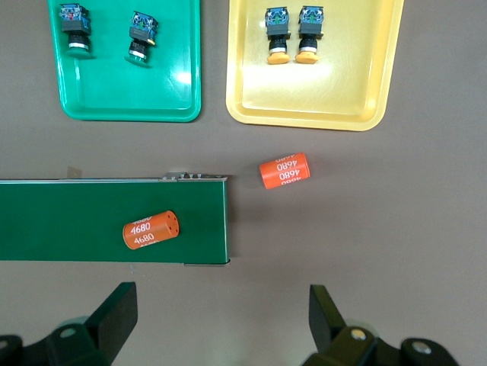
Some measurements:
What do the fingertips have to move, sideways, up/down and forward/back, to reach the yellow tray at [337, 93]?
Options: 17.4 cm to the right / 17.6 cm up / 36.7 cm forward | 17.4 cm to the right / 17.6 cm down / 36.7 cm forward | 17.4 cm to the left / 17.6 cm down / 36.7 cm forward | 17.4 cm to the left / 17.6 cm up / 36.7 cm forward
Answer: 17.4 cm to the right / 17.6 cm up / 36.7 cm forward
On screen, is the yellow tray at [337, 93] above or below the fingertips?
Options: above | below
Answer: above
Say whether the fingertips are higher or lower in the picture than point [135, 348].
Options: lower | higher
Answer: higher
